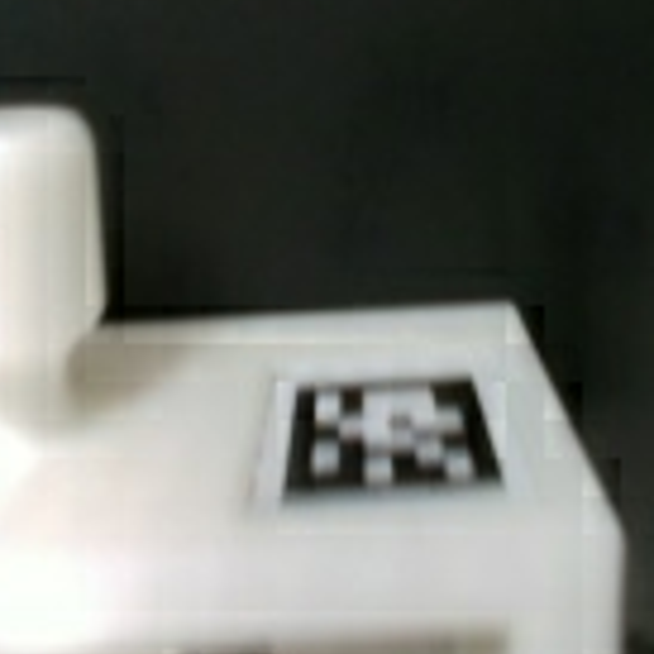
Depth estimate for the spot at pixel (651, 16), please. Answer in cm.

9.5 centimetres.

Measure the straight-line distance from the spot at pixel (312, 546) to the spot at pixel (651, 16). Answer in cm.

6.6 centimetres.

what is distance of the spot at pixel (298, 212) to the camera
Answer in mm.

102 millimetres.

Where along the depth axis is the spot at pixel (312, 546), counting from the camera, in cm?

5.7 centimetres.

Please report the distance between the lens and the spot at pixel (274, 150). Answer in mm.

100 millimetres.

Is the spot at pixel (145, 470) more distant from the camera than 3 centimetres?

Yes.

